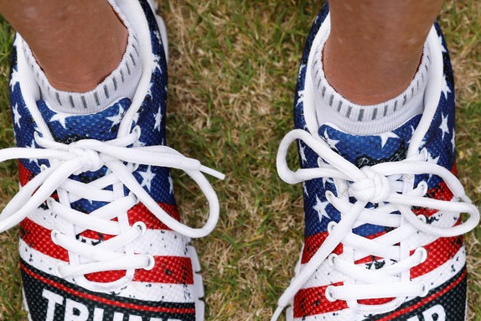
[INFO] the shoe collar at [429, 89] width across: 79 mm
[INFO] the white shoelace at [90, 191] depth estimate: 587 mm
[INFO] the white ankle sock at [367, 113] camera depth: 547 mm
